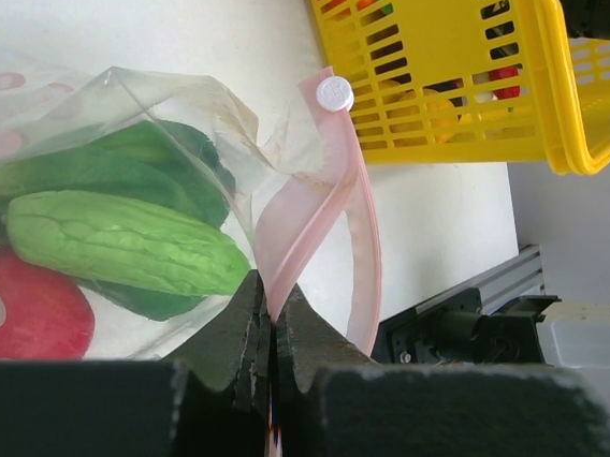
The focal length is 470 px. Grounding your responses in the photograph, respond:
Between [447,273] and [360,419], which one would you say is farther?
[447,273]

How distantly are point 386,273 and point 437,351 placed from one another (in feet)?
0.426

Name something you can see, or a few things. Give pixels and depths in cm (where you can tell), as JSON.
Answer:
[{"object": "pink zipper", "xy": [321, 208]}, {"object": "green gourd", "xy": [122, 240], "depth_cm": 21.4}, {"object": "white slider", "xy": [336, 93]}]

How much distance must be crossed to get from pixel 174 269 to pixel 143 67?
23.7 centimetres

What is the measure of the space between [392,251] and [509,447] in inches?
21.43

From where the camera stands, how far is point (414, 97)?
0.363 m

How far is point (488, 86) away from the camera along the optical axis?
0.310 m

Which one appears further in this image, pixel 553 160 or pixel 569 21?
pixel 569 21

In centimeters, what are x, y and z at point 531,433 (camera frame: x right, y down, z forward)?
(1.4, 1.3, 3.0)

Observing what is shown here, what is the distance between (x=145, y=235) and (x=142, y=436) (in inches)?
7.84

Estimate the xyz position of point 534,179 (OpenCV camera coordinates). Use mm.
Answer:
(372, -80, 785)

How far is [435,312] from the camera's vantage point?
0.610 meters

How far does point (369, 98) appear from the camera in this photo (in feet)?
1.334

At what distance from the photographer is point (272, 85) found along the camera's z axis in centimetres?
46.4

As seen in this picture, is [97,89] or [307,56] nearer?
[97,89]

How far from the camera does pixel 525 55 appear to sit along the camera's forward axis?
275 mm

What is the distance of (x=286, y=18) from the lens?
473mm

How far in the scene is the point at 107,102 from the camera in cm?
33.6
